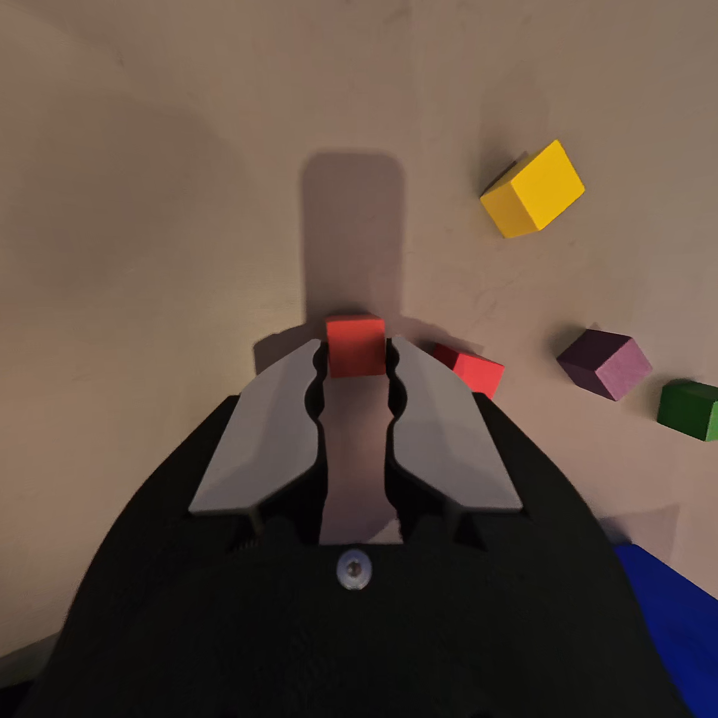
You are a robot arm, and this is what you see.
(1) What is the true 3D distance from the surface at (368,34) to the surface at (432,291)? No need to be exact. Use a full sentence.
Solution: The real-world distance between the surface at (368,34) and the surface at (432,291) is approximately 11 centimeters.
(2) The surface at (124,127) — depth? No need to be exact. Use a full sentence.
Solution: The camera sees the surface at (124,127) at a depth of 12 centimeters.
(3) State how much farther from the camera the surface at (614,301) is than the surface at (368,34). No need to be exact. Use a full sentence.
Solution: The additional distance from the camera to the surface at (614,301), beyond the surface at (368,34), is 4 centimeters.
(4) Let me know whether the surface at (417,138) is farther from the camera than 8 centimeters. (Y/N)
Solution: Y
